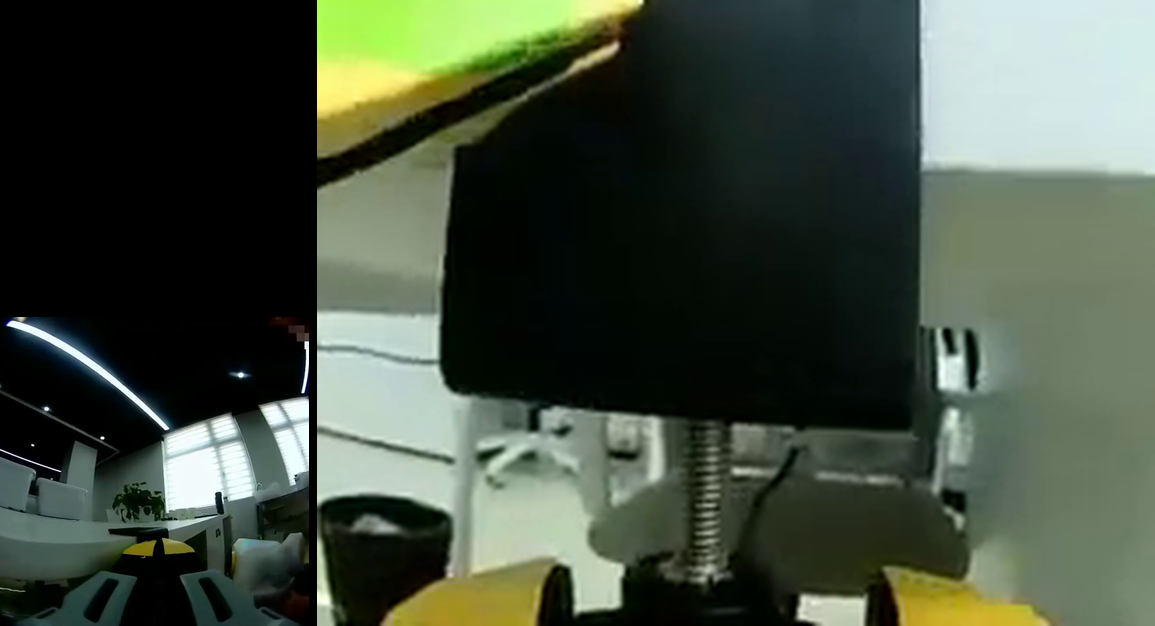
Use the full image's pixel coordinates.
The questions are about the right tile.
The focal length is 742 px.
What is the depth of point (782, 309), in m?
0.071
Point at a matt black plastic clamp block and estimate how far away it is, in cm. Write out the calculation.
Position in the image: (705, 180)
Edge pixels: (455, 175), (918, 175)
Size in pixels = 918 - 455 = 463 px
Physical size ≈ 4.9 cm
Depth = focal length · physical size / size in pixels = 742 · 4.9 / 463 = 7.9 cm
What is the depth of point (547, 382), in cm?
7.3
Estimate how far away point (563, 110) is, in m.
0.076
